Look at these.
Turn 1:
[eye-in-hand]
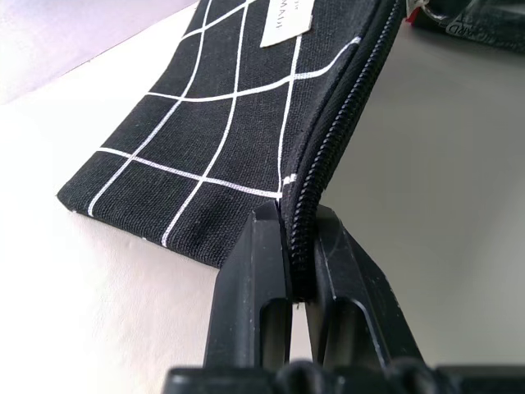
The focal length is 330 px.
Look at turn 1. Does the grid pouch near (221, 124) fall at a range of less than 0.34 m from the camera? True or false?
true
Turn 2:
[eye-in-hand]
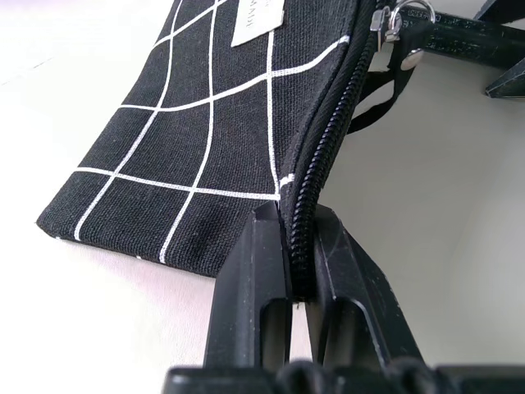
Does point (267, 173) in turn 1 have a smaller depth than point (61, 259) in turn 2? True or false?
true
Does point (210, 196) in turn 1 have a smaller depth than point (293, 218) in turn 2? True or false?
false
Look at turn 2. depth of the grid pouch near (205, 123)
0.140 m
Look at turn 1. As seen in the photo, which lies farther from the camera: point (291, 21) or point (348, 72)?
point (291, 21)
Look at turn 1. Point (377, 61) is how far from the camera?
0.078 m
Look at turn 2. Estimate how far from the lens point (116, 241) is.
0.128 m
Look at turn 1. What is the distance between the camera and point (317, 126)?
0.076 m
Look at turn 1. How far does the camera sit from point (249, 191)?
0.117 m
